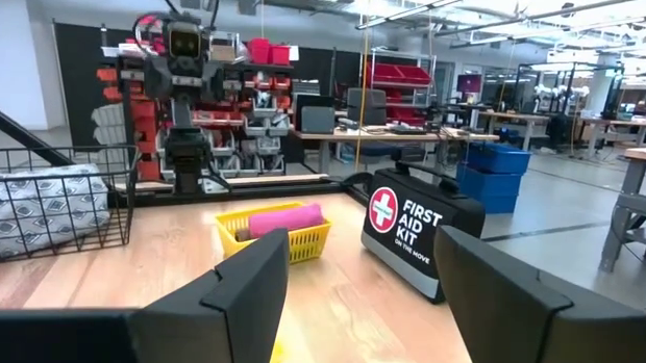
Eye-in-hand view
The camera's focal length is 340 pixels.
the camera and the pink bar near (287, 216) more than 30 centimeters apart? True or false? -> True
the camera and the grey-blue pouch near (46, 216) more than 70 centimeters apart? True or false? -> False
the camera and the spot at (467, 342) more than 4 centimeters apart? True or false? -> True
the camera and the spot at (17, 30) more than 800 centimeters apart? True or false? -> False
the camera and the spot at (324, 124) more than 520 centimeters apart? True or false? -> False
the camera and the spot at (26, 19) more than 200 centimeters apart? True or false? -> True
